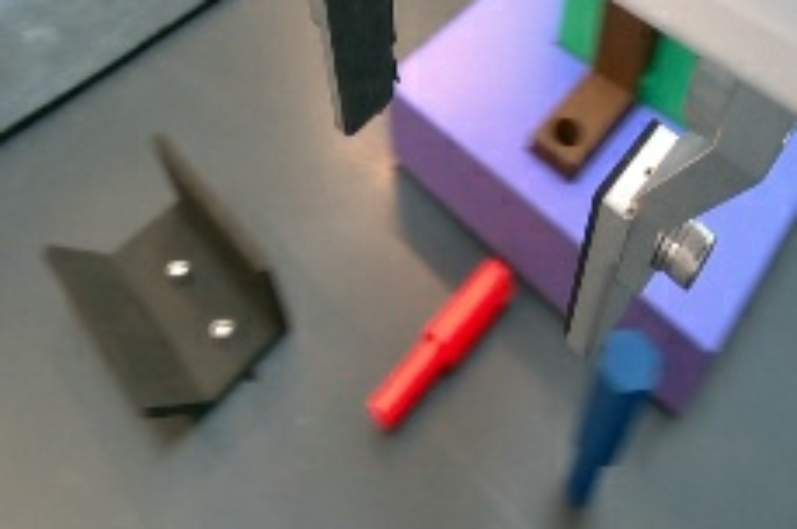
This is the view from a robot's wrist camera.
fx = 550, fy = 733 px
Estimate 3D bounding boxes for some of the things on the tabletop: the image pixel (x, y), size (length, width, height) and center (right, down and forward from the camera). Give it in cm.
red plastic peg: [447, 339], [10.0, 2.1, 2.2], [2.6, 4.4, 30.9] cm
black metal bracket: [186, 308], [11.9, 8.5, 4.8], [-13.7, 1.7, 33.1] cm

